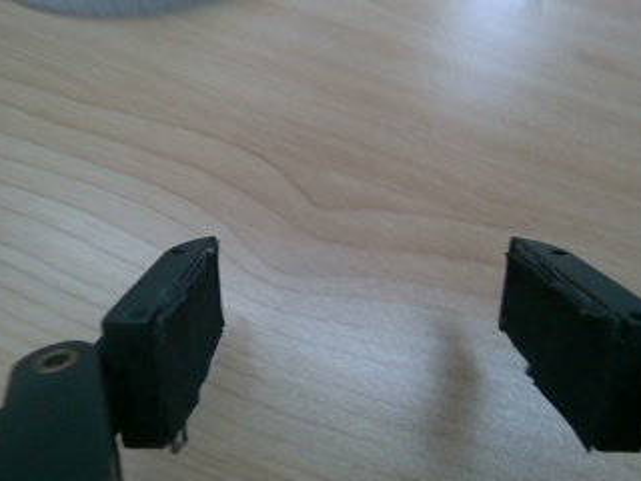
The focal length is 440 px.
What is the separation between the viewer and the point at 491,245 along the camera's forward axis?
0.432ft

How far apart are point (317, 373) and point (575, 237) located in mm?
90

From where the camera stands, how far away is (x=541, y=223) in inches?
5.34

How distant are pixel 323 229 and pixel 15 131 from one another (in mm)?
112

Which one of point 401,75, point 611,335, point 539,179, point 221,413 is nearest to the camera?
point 611,335

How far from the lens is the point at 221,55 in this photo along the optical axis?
168 millimetres

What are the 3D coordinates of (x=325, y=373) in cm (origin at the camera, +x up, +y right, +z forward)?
(-3.5, 0.1, 11.3)

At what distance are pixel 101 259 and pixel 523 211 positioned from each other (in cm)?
13.0

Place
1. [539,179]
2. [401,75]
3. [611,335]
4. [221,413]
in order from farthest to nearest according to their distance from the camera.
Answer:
[401,75]
[539,179]
[221,413]
[611,335]

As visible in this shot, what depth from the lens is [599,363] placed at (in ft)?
0.21

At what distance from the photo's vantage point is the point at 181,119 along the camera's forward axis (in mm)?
153

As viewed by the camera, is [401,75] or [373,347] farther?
[401,75]

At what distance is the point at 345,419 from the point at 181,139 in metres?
0.10

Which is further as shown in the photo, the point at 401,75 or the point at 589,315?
the point at 401,75

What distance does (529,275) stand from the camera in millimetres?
84

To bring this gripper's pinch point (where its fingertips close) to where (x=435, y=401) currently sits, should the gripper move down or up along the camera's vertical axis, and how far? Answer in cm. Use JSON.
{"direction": "down", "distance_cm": 3.5}

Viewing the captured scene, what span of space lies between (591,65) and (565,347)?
147 millimetres

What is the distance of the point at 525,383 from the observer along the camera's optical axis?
113 mm

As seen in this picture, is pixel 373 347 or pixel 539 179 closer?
pixel 373 347

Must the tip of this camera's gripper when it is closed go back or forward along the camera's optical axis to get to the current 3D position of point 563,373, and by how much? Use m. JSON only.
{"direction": "back", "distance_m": 0.039}

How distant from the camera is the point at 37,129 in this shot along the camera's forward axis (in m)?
0.15

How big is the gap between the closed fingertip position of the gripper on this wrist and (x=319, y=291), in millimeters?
17

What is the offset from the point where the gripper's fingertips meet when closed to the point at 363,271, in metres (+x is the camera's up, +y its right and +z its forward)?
(-0.003, 0.003, 0.014)

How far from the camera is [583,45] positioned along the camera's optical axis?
177 millimetres

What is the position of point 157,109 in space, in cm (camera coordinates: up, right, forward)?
(4.7, -5.8, 15.5)

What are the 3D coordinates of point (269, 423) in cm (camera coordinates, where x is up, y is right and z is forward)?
(-4.5, -1.3, 10.7)
